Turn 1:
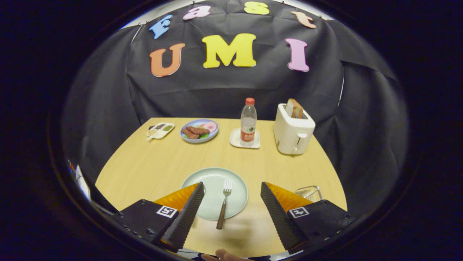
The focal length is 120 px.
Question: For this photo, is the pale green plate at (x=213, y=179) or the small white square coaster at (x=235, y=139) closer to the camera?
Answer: The pale green plate, I think.

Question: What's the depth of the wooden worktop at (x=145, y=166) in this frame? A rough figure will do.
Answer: Close to 373 mm.

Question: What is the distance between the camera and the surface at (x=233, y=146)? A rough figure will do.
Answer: Its depth is about 514 mm.

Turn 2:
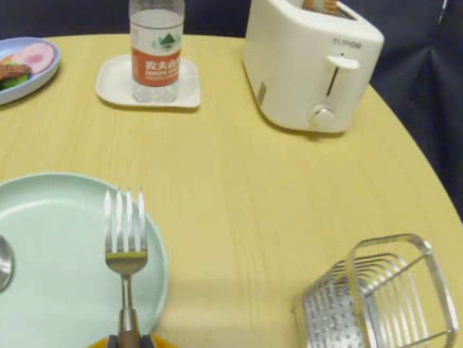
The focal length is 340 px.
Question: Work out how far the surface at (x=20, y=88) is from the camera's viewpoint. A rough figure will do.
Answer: Roughly 384 mm.

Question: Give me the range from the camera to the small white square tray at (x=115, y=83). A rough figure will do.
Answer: Approximately 454 mm.

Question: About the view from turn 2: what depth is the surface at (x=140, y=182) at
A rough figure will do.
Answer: Roughly 340 mm.

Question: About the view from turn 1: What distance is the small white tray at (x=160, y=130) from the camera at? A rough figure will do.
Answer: I'd say 583 mm.

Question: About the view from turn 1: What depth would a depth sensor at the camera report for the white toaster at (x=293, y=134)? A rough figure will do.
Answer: The depth is 383 mm.

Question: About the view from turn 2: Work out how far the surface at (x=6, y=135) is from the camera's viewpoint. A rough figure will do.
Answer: The camera is 355 mm from the surface at (x=6, y=135).

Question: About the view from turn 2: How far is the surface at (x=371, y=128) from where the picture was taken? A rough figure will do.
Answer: Depth: 483 mm.

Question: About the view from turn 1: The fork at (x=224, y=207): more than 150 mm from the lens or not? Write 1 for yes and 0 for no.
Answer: 1

